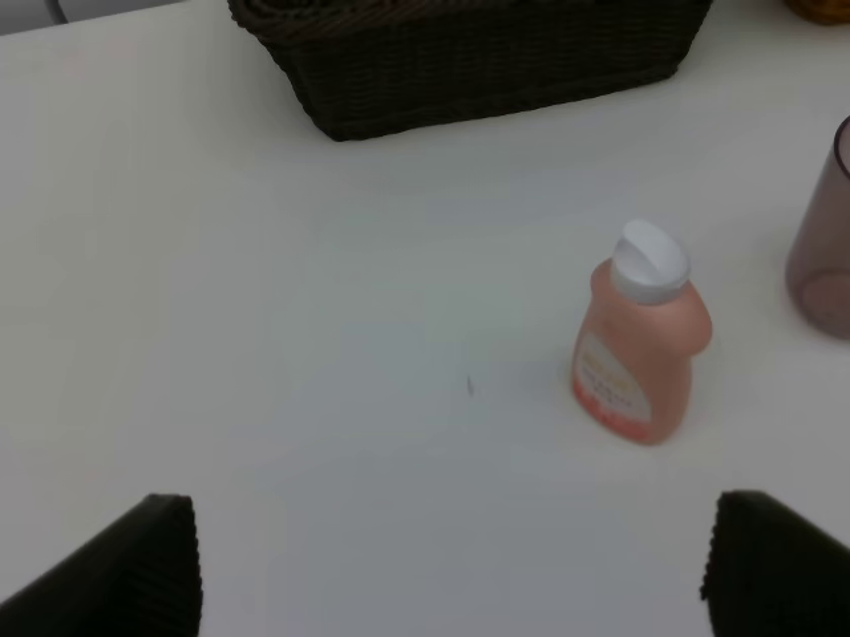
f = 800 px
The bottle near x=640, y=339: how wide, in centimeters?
Around 4.8 centimeters across.
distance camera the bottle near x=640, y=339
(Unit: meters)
Depth: 0.311 meters.
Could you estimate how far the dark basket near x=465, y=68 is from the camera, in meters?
Somewhere near 0.460 meters.
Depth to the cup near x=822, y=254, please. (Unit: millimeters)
It's roughly 365 millimeters from the lens.
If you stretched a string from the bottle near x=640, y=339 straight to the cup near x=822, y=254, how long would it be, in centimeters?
11.5 centimeters or so.
